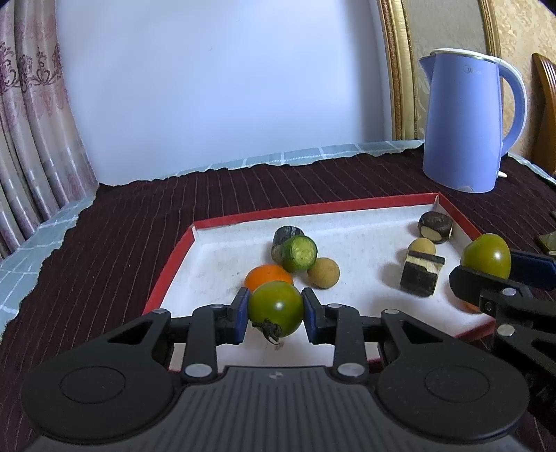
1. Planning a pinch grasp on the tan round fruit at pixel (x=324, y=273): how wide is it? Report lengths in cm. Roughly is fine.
roughly 3 centimetres
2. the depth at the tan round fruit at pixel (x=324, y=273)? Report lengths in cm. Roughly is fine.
roughly 23 centimetres
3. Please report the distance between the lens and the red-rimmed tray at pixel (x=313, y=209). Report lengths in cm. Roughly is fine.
roughly 30 centimetres
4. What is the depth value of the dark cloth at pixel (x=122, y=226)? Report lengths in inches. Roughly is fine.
roughly 17 inches
